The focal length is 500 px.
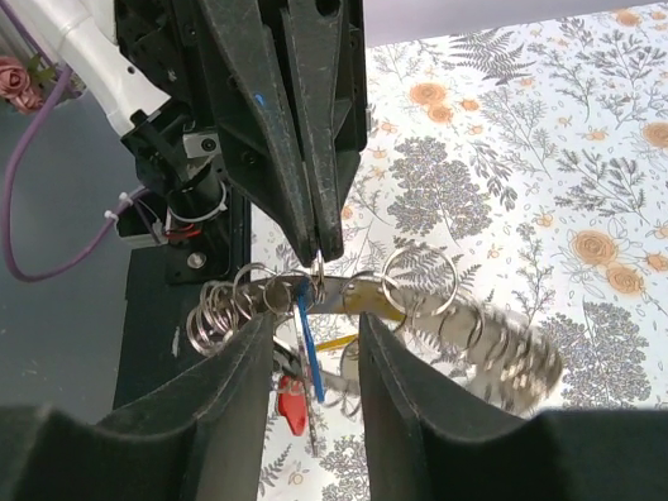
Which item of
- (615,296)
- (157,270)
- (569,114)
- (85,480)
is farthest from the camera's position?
(569,114)

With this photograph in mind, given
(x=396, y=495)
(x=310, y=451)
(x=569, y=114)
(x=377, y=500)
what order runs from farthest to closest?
(x=569, y=114)
(x=310, y=451)
(x=377, y=500)
(x=396, y=495)

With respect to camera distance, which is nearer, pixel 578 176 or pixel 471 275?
pixel 471 275

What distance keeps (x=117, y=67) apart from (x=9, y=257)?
18.3cm

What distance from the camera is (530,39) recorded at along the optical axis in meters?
0.68

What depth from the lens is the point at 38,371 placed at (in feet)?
1.53

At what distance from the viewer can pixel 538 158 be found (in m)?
0.55

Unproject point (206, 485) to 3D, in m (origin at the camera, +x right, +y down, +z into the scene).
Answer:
(-0.016, 0.030, 0.062)

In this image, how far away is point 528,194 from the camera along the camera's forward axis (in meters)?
0.53

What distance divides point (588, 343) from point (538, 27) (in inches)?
18.54

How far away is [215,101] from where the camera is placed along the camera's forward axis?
0.599 feet

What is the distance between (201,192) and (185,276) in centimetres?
8.7

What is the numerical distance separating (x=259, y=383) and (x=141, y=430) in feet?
0.16

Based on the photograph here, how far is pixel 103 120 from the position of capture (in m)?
0.68

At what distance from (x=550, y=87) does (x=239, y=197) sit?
401 mm

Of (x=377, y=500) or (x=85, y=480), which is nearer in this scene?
(x=85, y=480)

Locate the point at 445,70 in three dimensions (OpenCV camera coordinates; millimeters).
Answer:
(146, -236, 658)

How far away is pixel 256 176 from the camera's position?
188mm

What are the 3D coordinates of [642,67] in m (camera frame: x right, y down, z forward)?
(0.378, -0.225, 0.620)

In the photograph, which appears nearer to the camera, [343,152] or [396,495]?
[396,495]

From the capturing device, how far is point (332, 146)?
15.0 centimetres

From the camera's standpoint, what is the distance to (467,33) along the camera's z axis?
698 mm

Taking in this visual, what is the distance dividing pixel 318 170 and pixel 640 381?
38.4cm
